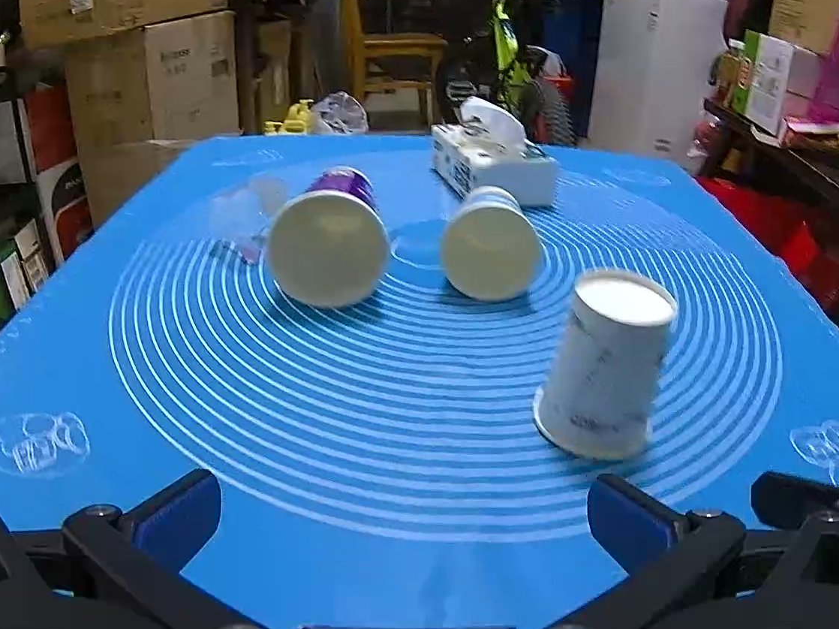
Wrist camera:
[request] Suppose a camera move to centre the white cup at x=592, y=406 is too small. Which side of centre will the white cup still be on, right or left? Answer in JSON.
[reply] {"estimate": "right"}
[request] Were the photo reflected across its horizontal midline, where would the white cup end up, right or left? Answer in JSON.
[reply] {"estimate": "right"}
